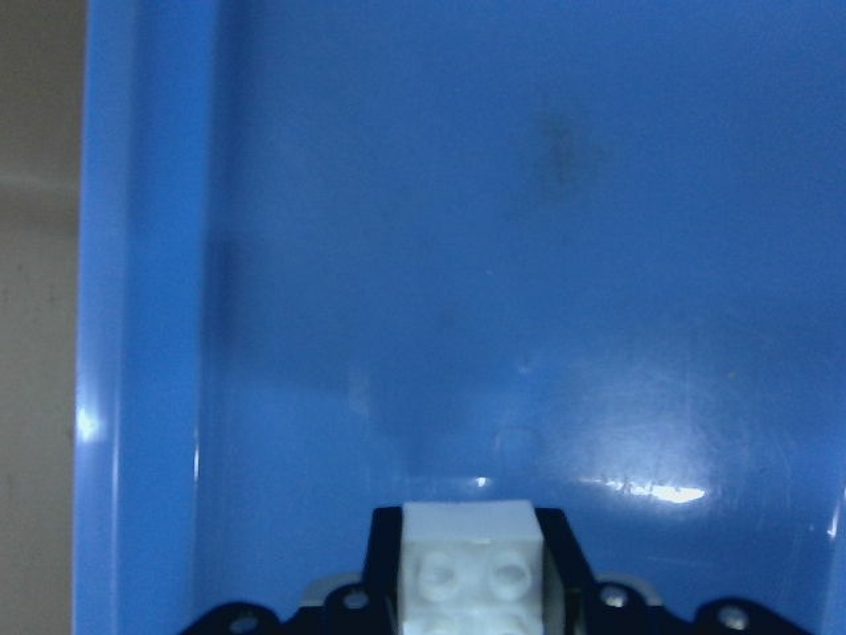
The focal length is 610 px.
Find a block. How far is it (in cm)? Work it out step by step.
Pixel: (471, 556)
Opposite edges: (399, 568), (542, 568)
Span in pixels = 542 - 399 = 143 px
Real span ≈ 3.1 cm
Depth = focal length · real span / span in pixels = 610 · 3.1 / 143 = 13.2 cm
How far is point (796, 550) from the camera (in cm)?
20.3
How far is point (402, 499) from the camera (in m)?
0.204
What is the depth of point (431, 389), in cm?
19.9
